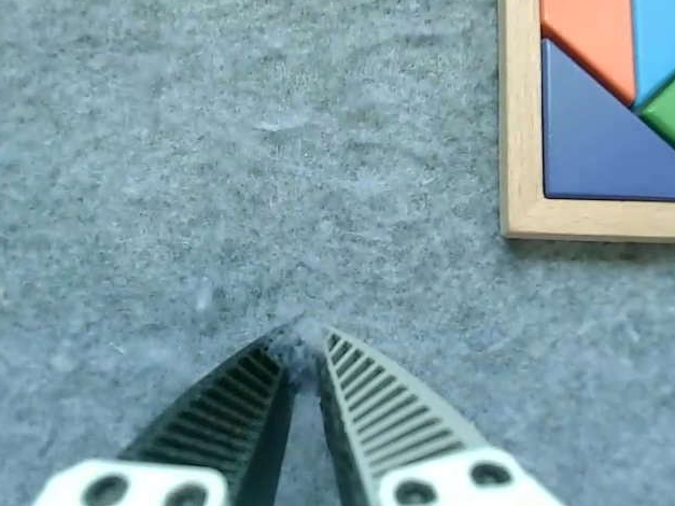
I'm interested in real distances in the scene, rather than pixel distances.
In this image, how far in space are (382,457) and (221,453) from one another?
2.8 centimetres

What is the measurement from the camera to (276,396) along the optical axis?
10.3cm

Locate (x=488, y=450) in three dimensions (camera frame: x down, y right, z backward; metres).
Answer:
(0.032, 0.024, -0.078)

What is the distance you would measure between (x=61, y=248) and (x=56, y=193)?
0.018 metres

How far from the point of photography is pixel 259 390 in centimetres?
10.3

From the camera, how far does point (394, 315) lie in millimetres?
136

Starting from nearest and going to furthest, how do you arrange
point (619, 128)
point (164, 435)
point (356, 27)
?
point (164, 435)
point (619, 128)
point (356, 27)

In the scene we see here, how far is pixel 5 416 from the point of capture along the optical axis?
14.1 cm

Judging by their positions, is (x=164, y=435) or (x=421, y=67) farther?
(x=421, y=67)

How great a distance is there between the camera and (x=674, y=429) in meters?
0.126

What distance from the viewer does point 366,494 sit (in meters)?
0.078

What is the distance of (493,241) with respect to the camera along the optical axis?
13.8 cm

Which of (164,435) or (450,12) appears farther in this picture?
(450,12)

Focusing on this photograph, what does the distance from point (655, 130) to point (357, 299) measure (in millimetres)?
93

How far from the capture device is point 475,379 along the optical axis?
132 mm

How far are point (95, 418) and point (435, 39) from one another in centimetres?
15.0

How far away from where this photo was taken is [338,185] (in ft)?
0.473

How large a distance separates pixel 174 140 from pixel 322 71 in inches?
1.98

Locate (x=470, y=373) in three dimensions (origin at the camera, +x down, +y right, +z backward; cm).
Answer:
(3.3, 3.6, -13.2)

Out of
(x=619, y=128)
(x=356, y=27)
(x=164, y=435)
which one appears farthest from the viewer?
(x=356, y=27)

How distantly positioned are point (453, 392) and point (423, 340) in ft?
0.051

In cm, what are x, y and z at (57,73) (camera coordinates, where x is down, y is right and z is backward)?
(-5.8, -9.1, -15.8)

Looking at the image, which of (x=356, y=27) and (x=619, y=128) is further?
(x=356, y=27)
